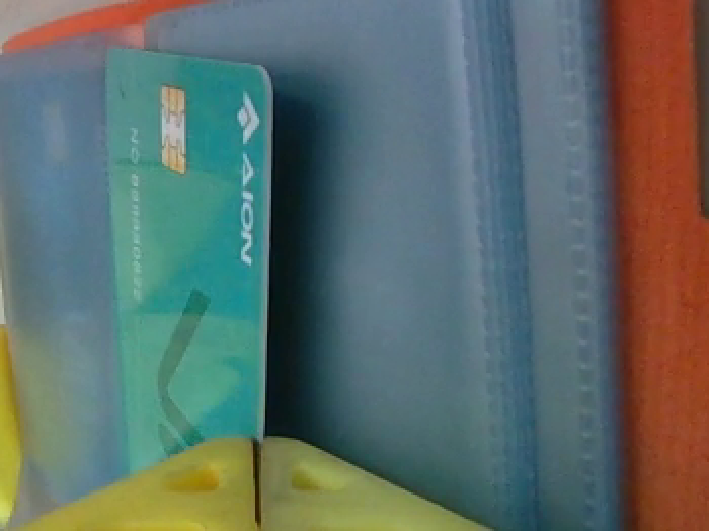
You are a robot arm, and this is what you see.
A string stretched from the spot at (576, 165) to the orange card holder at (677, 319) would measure 1.5 centimetres.
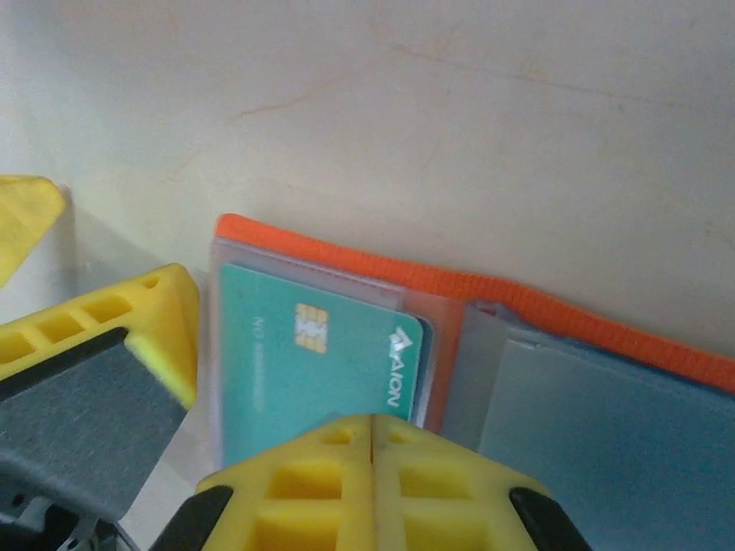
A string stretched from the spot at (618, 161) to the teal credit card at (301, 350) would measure 7.3 centimetres.
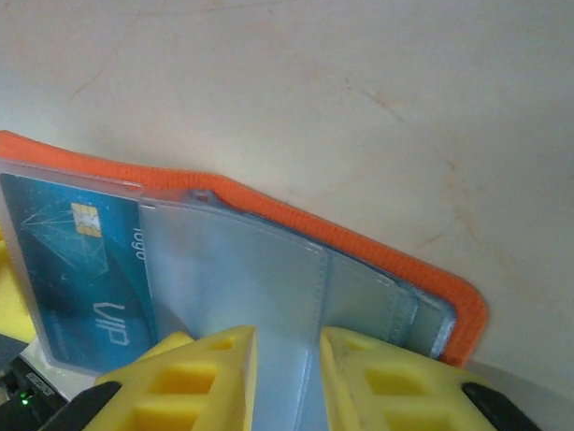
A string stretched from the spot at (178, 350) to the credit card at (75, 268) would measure 6.4 centimetres.
